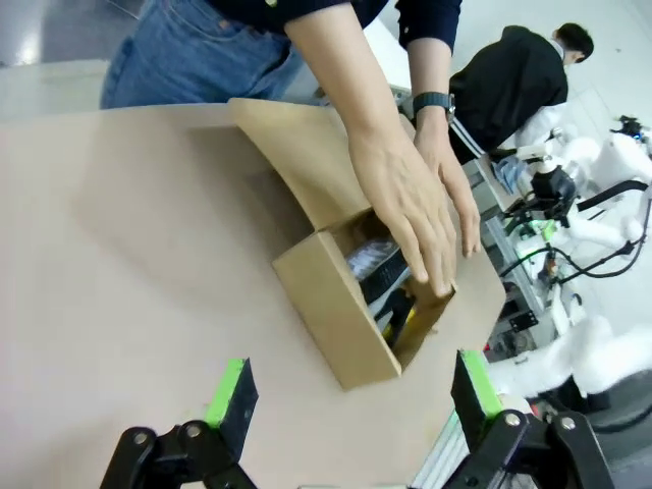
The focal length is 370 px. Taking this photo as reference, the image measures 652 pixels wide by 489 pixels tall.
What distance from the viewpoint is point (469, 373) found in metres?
0.115

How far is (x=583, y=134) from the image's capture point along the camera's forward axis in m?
2.469

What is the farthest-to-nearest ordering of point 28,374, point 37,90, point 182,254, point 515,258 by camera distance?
1. point 515,258
2. point 37,90
3. point 182,254
4. point 28,374

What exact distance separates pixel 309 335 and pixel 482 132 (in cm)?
135.8

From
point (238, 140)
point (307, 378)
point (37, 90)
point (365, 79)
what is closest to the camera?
point (365, 79)

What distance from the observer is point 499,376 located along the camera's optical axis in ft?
2.669

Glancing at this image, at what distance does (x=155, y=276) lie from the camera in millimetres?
333

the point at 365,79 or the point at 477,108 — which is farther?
the point at 477,108

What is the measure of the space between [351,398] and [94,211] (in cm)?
36.3

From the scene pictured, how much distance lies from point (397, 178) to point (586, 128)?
311.6 cm

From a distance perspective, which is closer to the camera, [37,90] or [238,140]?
[238,140]

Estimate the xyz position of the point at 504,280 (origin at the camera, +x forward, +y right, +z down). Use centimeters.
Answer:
(186.9, 98.2, 17.0)

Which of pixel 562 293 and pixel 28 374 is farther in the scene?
pixel 562 293

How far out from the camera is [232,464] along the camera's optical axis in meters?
0.084

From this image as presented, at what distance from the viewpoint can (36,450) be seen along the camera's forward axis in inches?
7.47

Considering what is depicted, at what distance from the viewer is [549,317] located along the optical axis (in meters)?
1.672

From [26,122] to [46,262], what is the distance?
163mm

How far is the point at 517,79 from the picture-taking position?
128.8 centimetres

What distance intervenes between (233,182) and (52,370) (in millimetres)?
308

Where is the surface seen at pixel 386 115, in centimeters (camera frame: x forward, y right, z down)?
(33.7, 5.8, -12.9)

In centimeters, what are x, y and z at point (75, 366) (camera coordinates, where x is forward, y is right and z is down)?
(24.6, -20.7, 9.6)

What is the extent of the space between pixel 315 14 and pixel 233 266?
28.0cm

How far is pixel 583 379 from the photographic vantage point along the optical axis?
62.2 cm
